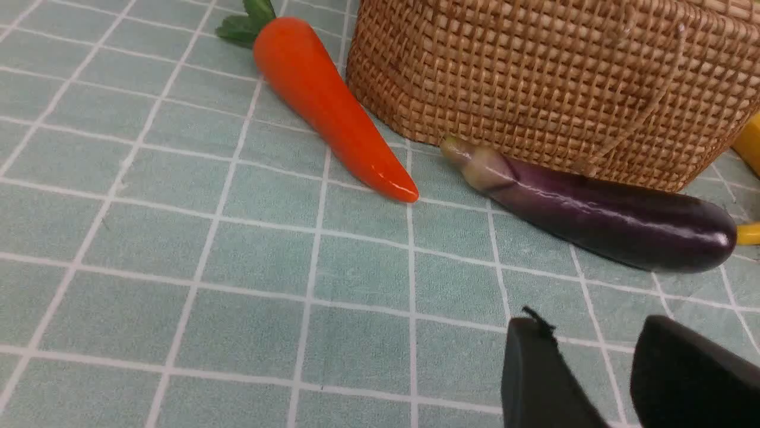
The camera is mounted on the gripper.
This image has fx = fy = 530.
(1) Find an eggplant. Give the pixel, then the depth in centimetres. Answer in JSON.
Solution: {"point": [594, 217], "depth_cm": 29.5}
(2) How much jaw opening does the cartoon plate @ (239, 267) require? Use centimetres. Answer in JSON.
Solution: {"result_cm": null}
